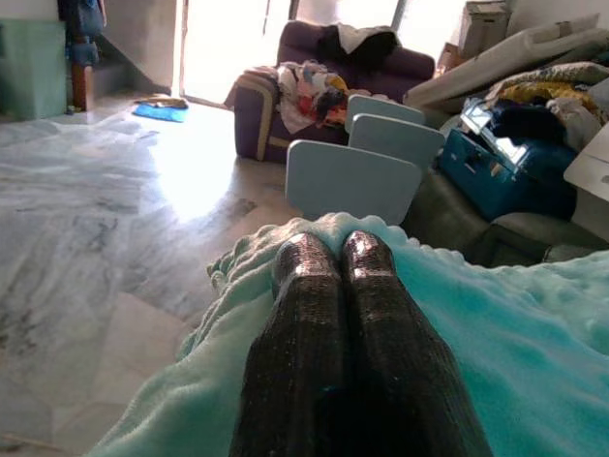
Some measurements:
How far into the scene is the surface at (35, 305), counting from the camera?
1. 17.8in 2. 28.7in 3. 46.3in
3. 46.3in

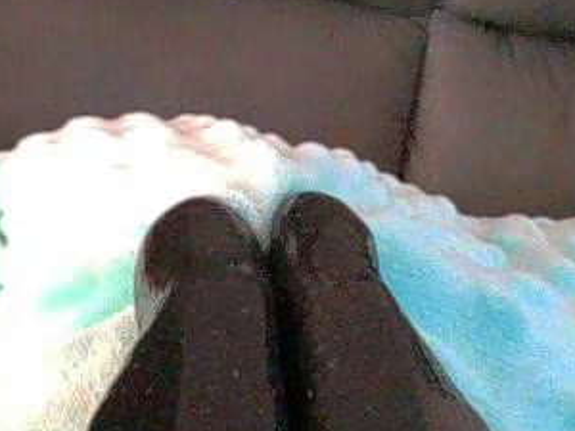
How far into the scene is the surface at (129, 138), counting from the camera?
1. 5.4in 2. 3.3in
1. 5.4in

